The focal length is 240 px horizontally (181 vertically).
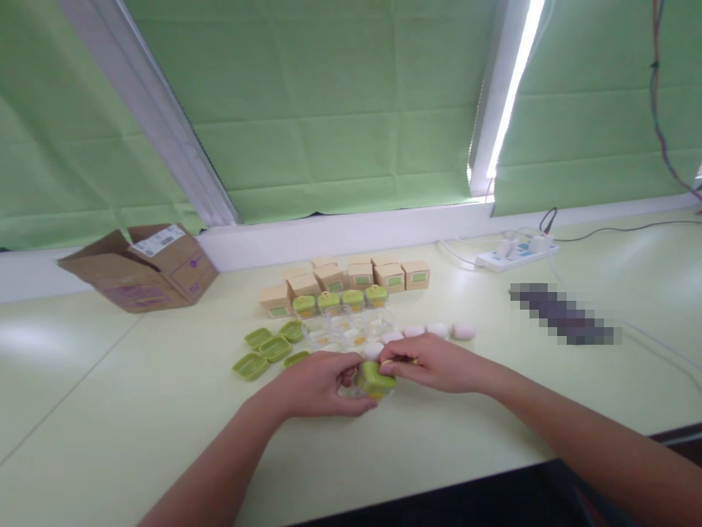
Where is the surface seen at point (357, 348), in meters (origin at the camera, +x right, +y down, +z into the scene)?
(0.012, 0.186, 0.390)

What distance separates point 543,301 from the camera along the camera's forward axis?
0.429 meters

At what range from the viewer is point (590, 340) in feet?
1.223

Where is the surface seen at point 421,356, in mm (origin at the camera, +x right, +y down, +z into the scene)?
(79, 137, 257)

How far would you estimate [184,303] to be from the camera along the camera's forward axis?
1.885 ft

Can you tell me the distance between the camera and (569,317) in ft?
1.284

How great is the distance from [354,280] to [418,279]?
139 millimetres

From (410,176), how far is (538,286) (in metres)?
0.537

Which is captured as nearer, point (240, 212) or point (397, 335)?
point (397, 335)

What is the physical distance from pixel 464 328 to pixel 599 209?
2.715ft

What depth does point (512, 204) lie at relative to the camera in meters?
0.696

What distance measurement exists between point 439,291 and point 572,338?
0.244 m

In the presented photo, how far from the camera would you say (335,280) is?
53.1 centimetres

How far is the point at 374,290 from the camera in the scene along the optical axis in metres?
0.471

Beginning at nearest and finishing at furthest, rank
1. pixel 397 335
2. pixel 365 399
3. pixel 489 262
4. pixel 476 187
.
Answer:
pixel 365 399 < pixel 397 335 < pixel 489 262 < pixel 476 187

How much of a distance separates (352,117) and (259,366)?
29.97 inches

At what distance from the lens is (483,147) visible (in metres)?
0.644

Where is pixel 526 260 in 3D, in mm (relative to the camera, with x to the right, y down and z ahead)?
(430, -10, 559)

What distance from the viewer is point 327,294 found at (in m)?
0.472

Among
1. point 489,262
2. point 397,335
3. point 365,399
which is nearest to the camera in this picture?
point 365,399

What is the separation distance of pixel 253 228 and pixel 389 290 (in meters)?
0.444

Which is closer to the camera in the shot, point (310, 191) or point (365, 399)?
point (365, 399)
